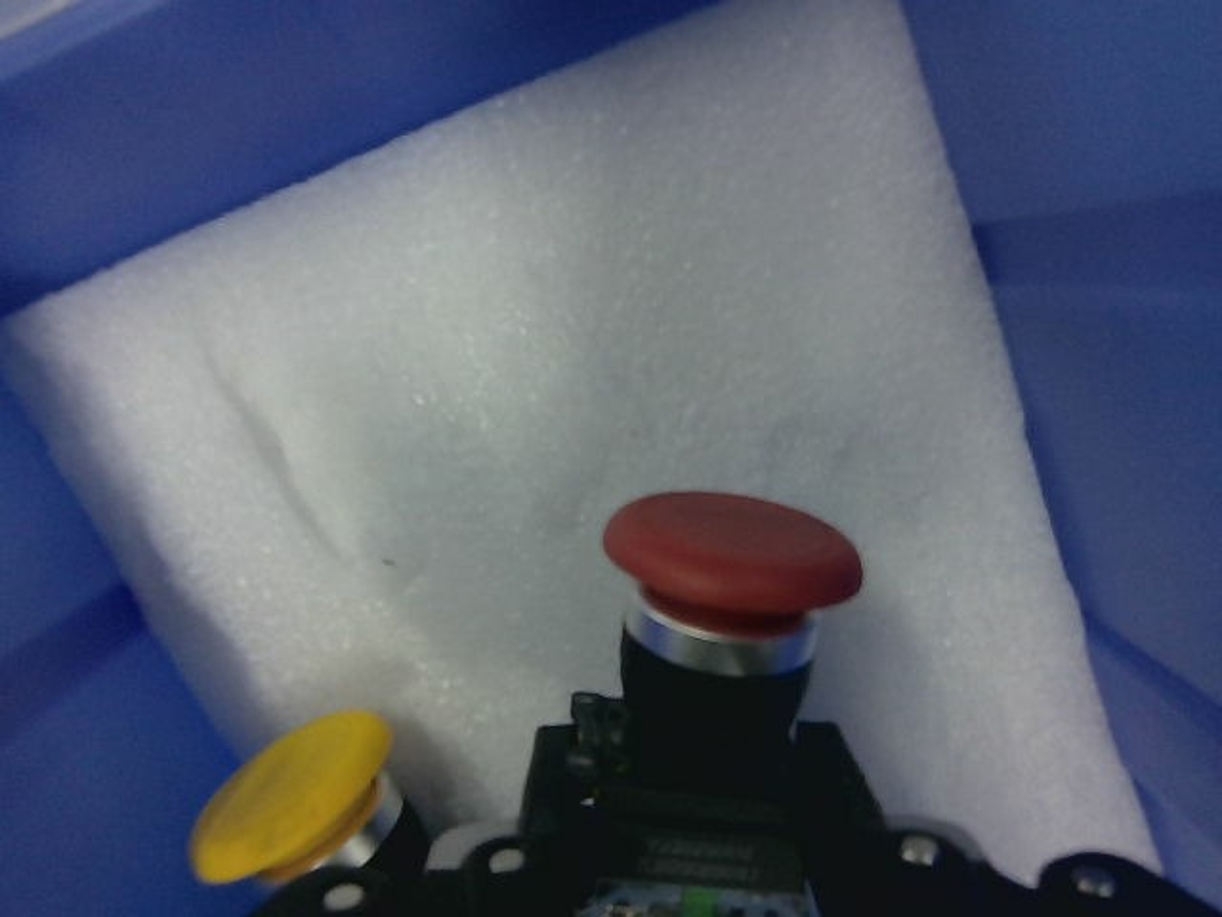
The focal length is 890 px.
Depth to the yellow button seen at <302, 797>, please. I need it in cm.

Approximately 14.8 centimeters

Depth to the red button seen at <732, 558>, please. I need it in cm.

Approximately 13.4 centimeters

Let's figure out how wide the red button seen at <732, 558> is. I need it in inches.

Approximately 1.5 inches

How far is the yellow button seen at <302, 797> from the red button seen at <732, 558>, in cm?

Approximately 8.3 centimeters

